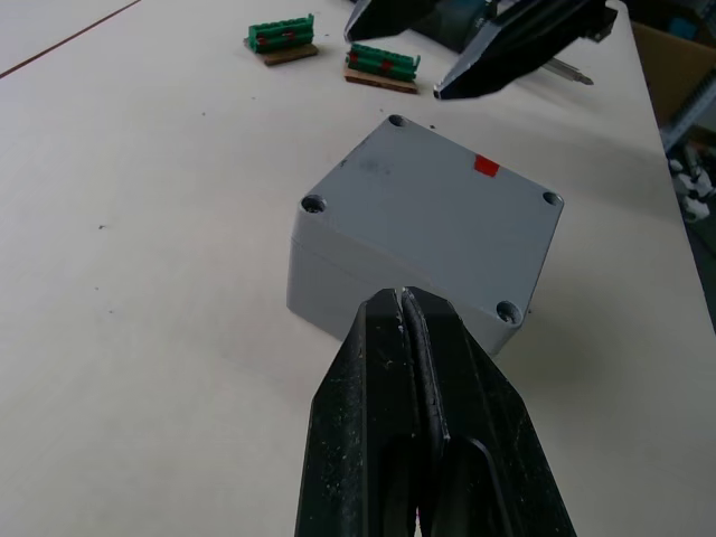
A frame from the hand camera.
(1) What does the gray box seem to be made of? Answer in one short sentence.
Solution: It seems to be made of hard plastic.
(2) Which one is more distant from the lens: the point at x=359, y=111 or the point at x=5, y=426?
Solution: point at x=359, y=111
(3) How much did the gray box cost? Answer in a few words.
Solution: Can't tell from the photo.
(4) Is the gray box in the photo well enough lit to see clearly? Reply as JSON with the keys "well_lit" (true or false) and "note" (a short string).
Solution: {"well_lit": true, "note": "The top of the gray box and its corner holes are clearly visible."}
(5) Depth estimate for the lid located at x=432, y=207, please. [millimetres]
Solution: 149
